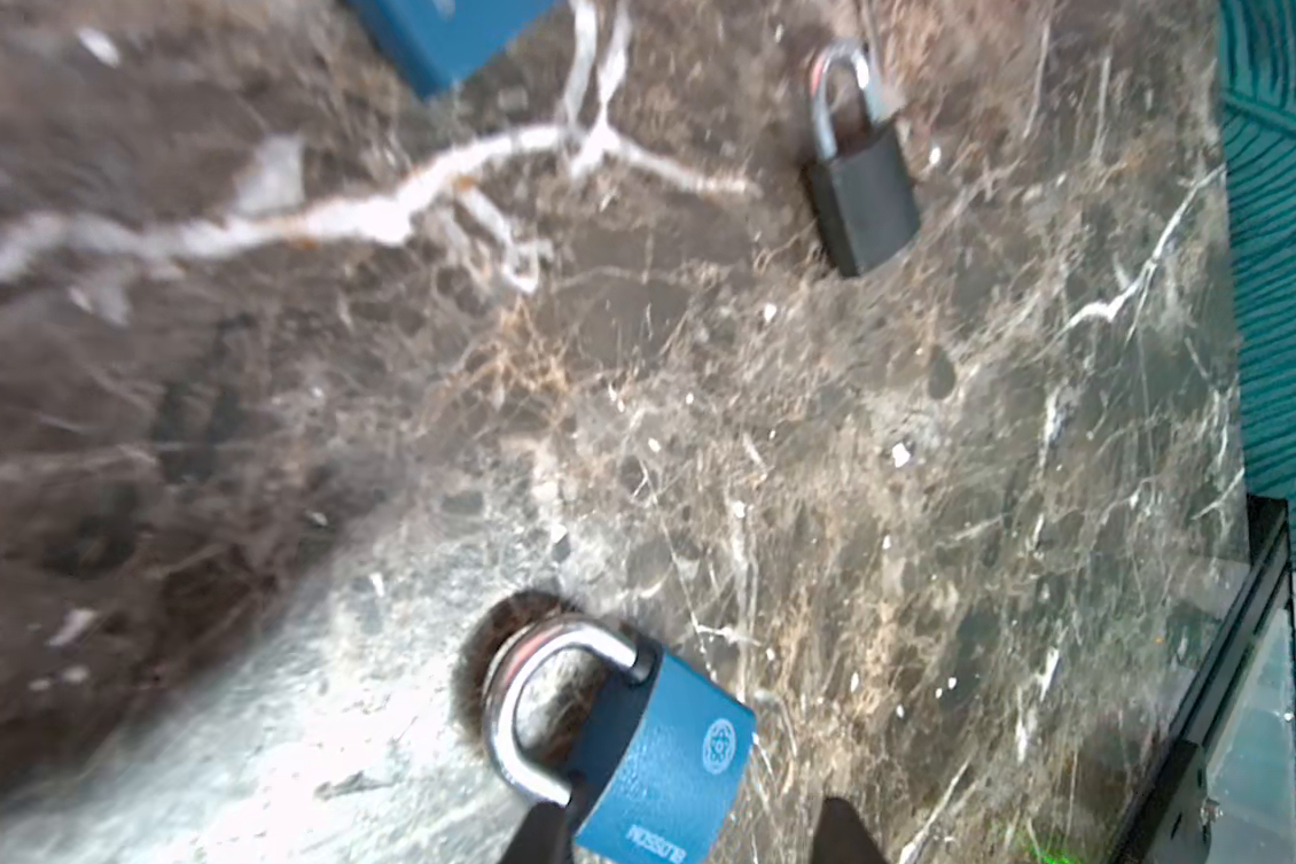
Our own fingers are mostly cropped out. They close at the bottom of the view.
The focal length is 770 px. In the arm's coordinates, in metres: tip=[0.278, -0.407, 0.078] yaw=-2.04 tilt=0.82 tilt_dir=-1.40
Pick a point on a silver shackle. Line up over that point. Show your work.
Silver shackle: at (554, 636)
Where the gripper would land: (454, 699)
Gap right in the image: about 0.016 m
Gap up in the image: about 0.009 m
Image right, in the arm's axes = (cos(yaw), sin(yaw)) = (cos(-2.04), sin(-2.04)) = (-0.452, -0.892)
Image up, in the arm's axes = (-sin(yaw), cos(yaw)) = (0.892, -0.452)
Move = gap right * image right + gap up * image up = 0.016 * (-0.452, -0.892) + 0.009 * (0.892, -0.452) = (0.001, -0.018) m
Target = tip + move = (0.278, -0.407) + (0.001, -0.018) = (0.279, -0.425) m
Distance to move = sqrt(0.001^2 + (-0.018)^2) = 0.018 m
Lined up before the move (within 0.02 m)? 0.018 < 0.02, so yes
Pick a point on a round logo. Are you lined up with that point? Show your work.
Round logo: at (721, 736)
Where the gripper would land: (454, 699)
Gap right in the image: about 0.053 m
Gap up in the image: about -0.016 m
Image right, in the arm's axes = (cos(yaw), sin(yaw)) = (cos(-2.04), sin(-2.04)) = (-0.452, -0.892)
Image up, in the arm's axes = (-sin(yaw), cos(yaw)) = (0.892, -0.452)
Move = gap right * image right + gap up * image up = 0.053 * (-0.452, -0.892) + (-0.016) * (0.892, -0.452) = (-0.038, -0.040) m
Target = tip + move = (0.278, -0.407) + (-0.038, -0.040) = (0.240, -0.447) m
Distance to move = sqrt((-0.038)^2 + (-0.040)^2) = 0.055 m
Lined up (within 0.02 m)? 0.055 >= 0.02, so no
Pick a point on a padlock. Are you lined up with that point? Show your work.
Padlock: at (646, 784)
Where the gripper would land: (454, 699)
Gap right in the image: about 0.033 m
Gap up in the image: about -0.019 m
Image right, in the arm's axes = (cos(yaw), sin(yaw)) = (cos(-2.04), sin(-2.04)) = (-0.452, -0.892)
Image up, in the arm's axes = (-sin(yaw), cos(yaw)) = (0.892, -0.452)
Move = gap right * image right + gap up * image up = 0.033 * (-0.452, -0.892) + (-0.019) * (0.892, -0.452) = (-0.032, -0.021) m
Target = tip + move = (0.278, -0.407) + (-0.032, -0.021) = (0.246, -0.428) m
Distance to move = sqrt((-0.032)^2 + (-0.021)^2) = 0.038 m
Lined up (within 0.02 m)? 0.038 >= 0.02, so no
